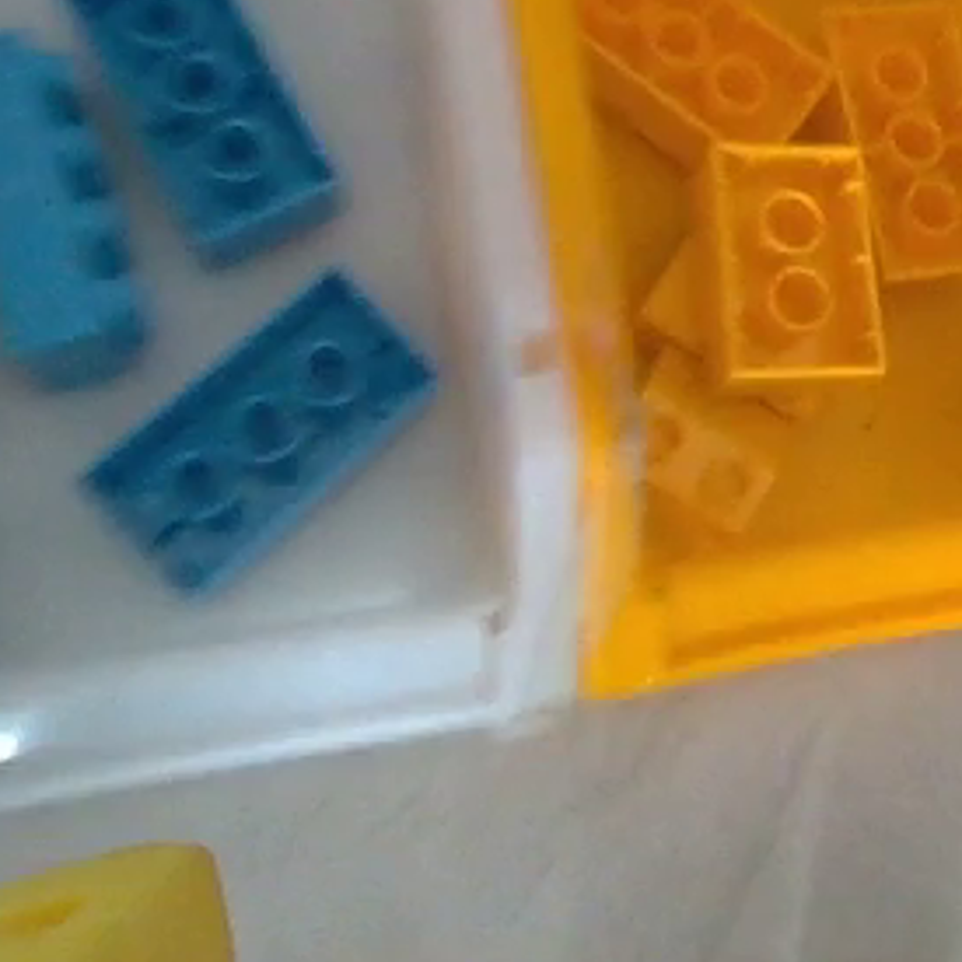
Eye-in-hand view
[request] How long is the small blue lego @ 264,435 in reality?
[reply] In real life, the small blue lego @ 264,435 is about 6.2 cm long.
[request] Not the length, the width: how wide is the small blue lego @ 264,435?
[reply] Side to side, the width of the small blue lego @ 264,435 is about 3.2 cm.
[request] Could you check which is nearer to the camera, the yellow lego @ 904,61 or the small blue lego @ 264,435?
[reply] Between the small blue lego @ 264,435 and the yellow lego @ 904,61, the nearer to the camera turns out to be the small blue lego.
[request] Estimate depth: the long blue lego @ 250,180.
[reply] From the lens, the long blue lego @ 250,180 is about 27.2 cm away.
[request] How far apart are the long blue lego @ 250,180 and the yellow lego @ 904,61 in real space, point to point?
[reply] Measured point to point, the long blue lego @ 250,180 and the yellow lego @ 904,61 are 14.7 cm apart.
